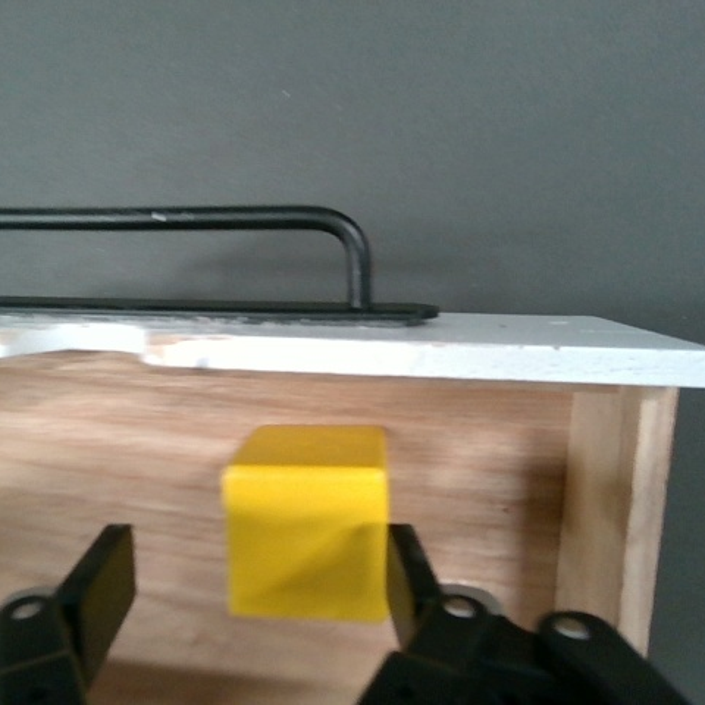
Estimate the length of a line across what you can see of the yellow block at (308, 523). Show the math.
True span: about 4.5 cm
Endpoints: (228, 523), (387, 523)
Apparent span = 387 - 228 = 159 px
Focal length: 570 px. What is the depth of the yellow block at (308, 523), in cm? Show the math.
Distance = focal length * true span / apparent span = 570 * 4.5 / 159 = 16.1 cm
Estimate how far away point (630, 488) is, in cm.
15.8
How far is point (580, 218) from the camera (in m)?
0.297
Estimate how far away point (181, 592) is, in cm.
23.8
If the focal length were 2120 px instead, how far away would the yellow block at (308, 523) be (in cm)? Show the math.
Distance = focal length * true span / apparent span = 2120 * 4.5 / 159 = 60.0 cm
